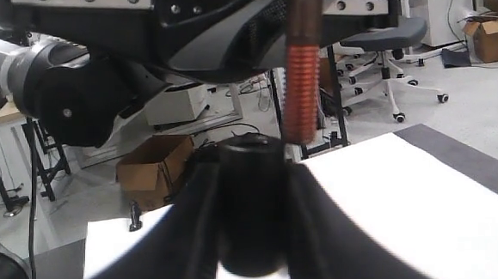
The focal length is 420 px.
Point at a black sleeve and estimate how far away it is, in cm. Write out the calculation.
Position in the image: (251, 206)
Edges: (252, 134), (252, 276)
Span in pixels = 276 - 134 = 142 px
True span ≈ 3.5 cm
Distance from the camera = focal length * true span / span in pixels = 420 * 3.5 / 142 = 10.4 cm
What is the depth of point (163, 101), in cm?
326.0
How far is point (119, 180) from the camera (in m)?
2.269
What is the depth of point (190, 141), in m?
2.416
